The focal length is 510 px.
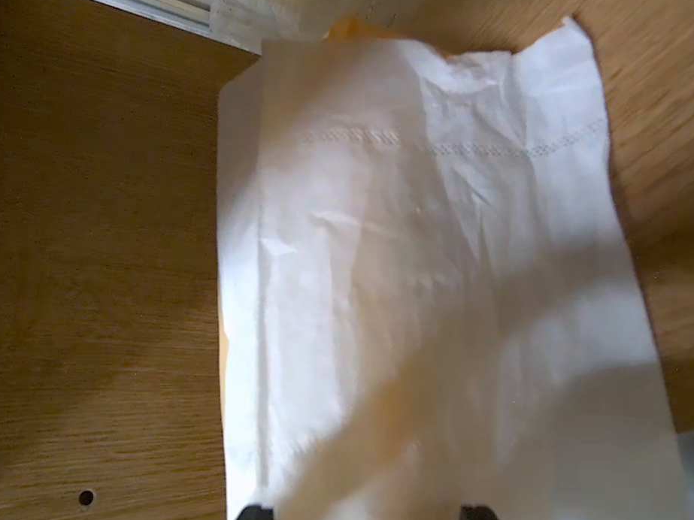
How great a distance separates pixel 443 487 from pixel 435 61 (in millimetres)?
92

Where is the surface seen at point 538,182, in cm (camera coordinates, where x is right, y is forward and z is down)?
(4.5, 11.7, -1.7)

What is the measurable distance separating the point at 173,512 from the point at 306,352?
0.484 feet

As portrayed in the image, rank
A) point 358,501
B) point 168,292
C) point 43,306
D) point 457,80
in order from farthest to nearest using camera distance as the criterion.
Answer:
point 168,292
point 43,306
point 457,80
point 358,501

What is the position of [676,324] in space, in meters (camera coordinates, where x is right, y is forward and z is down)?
(0.065, 0.099, 0.012)

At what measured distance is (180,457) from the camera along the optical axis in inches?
8.79

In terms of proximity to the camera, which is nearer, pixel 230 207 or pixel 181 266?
pixel 230 207

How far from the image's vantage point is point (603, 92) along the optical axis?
0.113 meters

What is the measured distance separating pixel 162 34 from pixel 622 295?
0.912 feet

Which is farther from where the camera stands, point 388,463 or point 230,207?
point 230,207

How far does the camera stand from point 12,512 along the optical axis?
0.189 metres

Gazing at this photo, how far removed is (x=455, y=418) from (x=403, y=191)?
0.154ft

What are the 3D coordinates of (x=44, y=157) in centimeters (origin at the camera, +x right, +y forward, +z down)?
(-13.9, 23.5, -4.4)

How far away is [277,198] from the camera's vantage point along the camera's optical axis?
0.380ft

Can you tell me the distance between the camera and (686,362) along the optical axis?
9.8cm

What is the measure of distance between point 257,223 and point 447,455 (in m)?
0.061

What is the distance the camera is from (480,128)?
0.121 m

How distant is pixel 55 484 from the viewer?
7.80 inches

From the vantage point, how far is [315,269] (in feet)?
0.364

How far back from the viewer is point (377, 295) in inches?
4.26

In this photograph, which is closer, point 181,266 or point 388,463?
point 388,463

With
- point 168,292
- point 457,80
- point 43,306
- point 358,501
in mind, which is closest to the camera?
point 358,501

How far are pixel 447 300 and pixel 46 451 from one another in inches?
6.94
